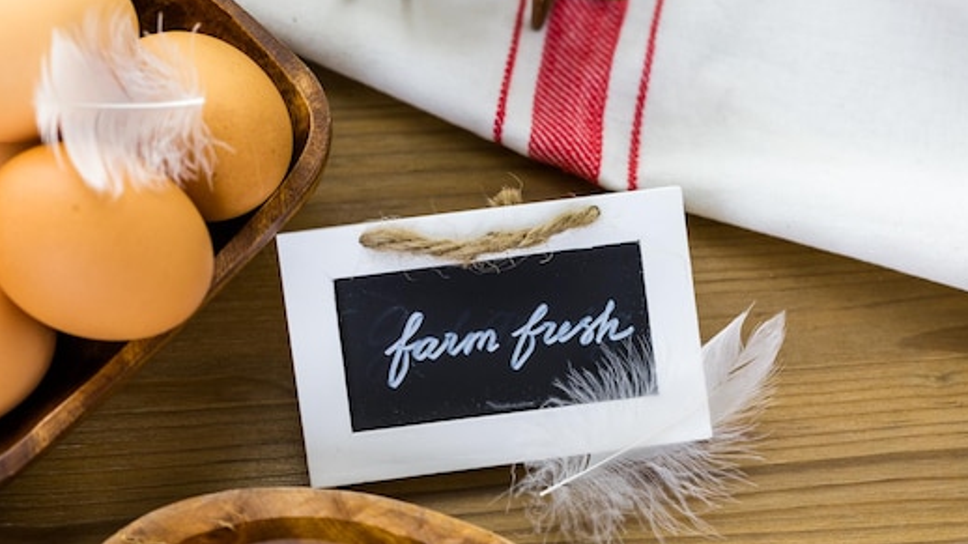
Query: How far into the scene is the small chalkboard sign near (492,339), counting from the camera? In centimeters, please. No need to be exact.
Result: ~55 cm
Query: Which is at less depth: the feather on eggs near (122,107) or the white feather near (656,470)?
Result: the feather on eggs
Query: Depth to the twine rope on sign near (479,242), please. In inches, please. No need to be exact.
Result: ~21 in
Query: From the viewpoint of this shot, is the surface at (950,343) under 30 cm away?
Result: no
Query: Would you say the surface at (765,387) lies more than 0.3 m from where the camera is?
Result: yes
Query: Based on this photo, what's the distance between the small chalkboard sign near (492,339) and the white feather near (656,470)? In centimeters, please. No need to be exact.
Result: ~6 cm
